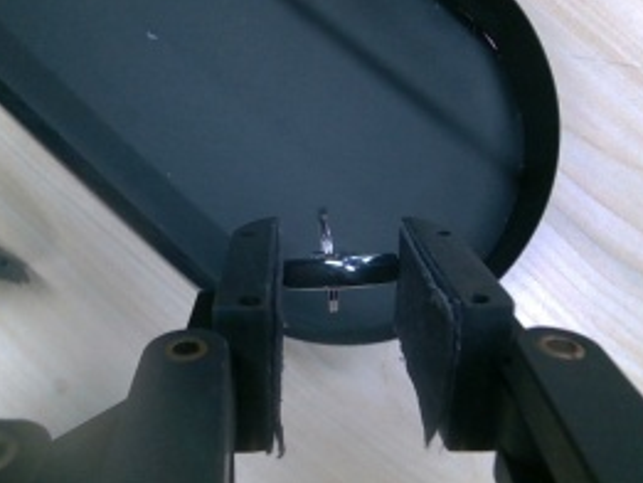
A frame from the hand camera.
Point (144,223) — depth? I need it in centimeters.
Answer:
21.6 cm
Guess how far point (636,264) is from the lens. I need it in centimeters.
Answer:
22.2 cm
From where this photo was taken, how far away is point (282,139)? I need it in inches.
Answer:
8.6 in
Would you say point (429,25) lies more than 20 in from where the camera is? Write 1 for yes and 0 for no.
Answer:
0
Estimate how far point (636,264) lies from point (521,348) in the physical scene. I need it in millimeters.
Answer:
179 mm
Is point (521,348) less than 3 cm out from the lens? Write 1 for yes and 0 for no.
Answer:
0
